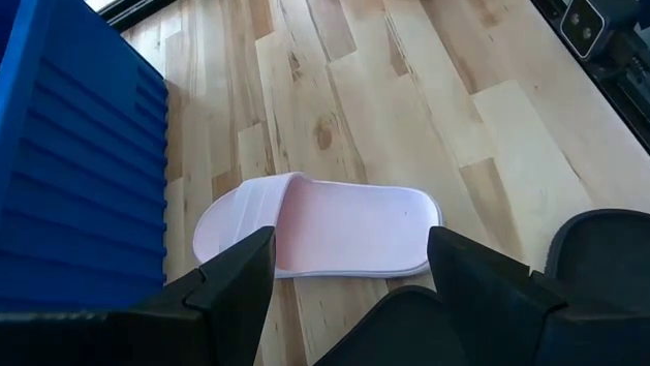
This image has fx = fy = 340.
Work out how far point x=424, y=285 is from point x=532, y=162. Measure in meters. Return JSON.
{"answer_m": 0.14}

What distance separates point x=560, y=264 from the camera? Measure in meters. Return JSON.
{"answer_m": 0.22}

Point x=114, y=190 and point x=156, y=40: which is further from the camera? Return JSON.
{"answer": "point x=156, y=40"}

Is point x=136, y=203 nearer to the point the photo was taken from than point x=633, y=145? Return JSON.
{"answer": false}

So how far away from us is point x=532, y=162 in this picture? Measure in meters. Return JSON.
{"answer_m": 0.28}

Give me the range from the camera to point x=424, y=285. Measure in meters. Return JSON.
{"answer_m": 0.27}

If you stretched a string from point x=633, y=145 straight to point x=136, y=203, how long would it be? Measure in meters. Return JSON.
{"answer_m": 0.47}

